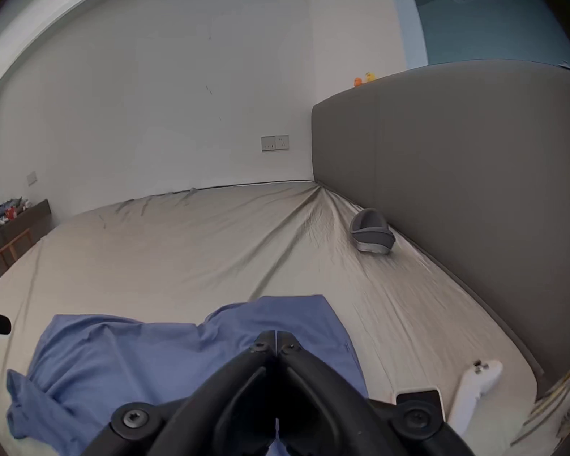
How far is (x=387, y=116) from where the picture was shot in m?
0.529

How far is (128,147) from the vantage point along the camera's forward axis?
1.057 meters

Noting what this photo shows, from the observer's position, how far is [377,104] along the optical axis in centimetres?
56.0

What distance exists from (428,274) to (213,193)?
1089 mm

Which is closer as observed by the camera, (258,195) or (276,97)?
(258,195)

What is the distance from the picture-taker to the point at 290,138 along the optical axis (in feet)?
4.198

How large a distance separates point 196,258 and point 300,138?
1.091 m

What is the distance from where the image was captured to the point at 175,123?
1087mm

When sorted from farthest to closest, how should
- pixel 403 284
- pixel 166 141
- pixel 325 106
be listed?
pixel 166 141 > pixel 325 106 > pixel 403 284

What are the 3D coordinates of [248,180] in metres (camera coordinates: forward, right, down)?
(1.337, -0.244, -0.323)

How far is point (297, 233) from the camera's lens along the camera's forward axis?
606mm

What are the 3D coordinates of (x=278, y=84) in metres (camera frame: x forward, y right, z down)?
(1.120, -0.030, -0.929)

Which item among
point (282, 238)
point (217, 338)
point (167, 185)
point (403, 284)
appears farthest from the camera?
point (167, 185)

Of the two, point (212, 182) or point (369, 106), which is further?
point (212, 182)

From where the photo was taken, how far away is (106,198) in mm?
1131

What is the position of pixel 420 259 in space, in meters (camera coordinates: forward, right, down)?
(0.462, 0.359, 0.075)

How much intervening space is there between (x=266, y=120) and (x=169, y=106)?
2.085 feet

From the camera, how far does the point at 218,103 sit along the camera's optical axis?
110.2 cm

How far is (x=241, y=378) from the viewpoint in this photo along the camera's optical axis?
0.192 ft

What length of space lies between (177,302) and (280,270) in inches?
9.15

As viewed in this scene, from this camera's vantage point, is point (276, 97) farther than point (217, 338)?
Yes

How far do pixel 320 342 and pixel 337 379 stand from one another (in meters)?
0.237

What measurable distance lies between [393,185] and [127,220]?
3.757 ft
